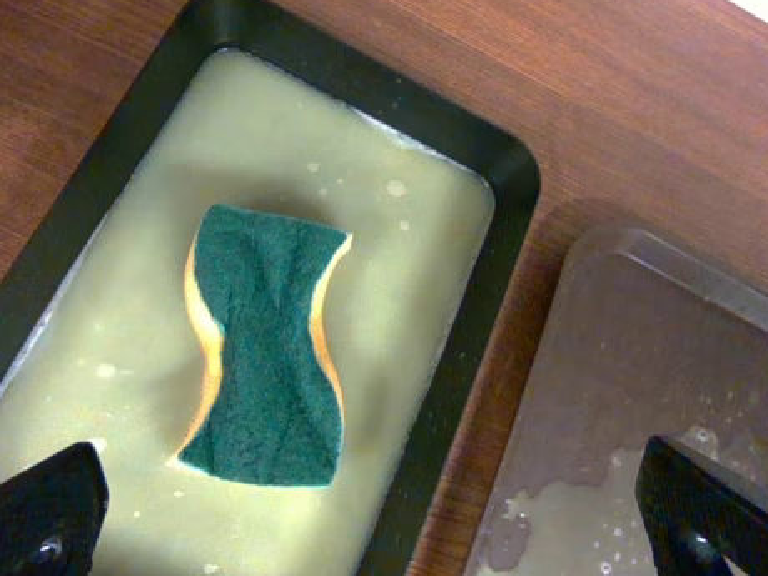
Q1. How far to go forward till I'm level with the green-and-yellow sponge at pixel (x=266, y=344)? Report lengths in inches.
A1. 4.7 inches

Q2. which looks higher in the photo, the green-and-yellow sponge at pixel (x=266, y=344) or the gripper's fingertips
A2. the green-and-yellow sponge at pixel (x=266, y=344)

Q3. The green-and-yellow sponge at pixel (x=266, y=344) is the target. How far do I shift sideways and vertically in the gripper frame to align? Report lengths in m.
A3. left 0.045 meters and down 0.051 meters

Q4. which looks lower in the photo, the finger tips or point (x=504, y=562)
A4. point (x=504, y=562)

